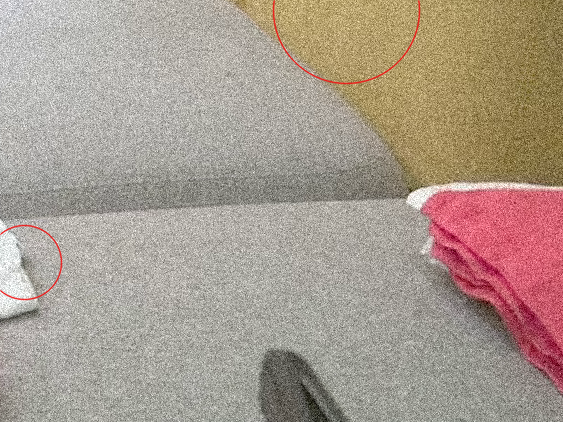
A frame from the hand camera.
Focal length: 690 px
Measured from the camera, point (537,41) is 57.7 cm away.
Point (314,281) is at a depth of 33.6 cm.
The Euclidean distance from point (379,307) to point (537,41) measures 33.5 cm.
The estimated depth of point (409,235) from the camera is 40.2 cm.
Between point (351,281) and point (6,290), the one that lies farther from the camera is point (351,281).
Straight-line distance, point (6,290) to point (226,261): 11.2 cm.
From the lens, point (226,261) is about 35.0 cm away.
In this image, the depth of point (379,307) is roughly 31.6 cm.
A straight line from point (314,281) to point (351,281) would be 1.7 cm long.
